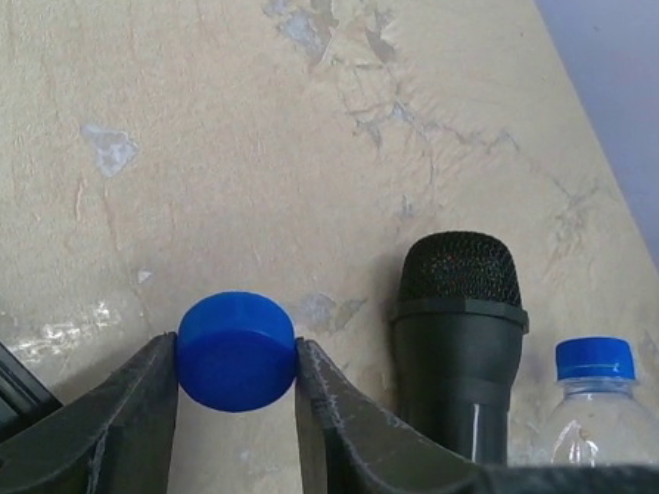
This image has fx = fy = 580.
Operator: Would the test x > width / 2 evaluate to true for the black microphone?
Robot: yes
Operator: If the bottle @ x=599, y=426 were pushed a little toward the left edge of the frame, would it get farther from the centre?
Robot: no
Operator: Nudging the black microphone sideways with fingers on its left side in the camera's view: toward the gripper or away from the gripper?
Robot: away from the gripper
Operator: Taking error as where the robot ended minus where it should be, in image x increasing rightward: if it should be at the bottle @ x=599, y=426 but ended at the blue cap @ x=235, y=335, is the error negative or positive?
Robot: negative
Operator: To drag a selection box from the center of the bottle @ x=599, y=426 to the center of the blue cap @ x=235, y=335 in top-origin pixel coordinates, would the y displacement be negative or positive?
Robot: negative
